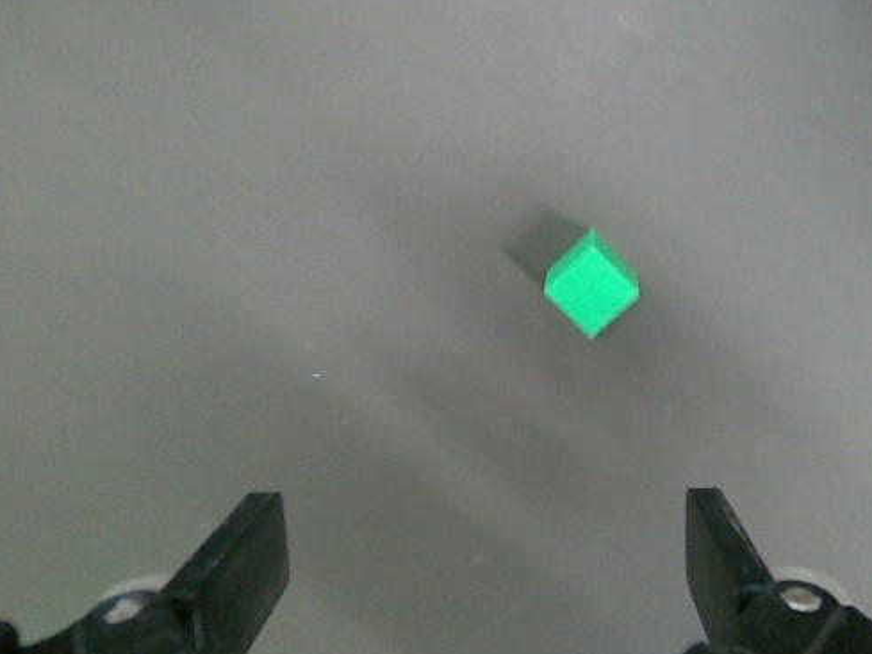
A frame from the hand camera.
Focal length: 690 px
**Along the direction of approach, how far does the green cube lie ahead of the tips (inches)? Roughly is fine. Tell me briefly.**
Still 7 inches.

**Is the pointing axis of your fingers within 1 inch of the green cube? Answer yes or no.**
No

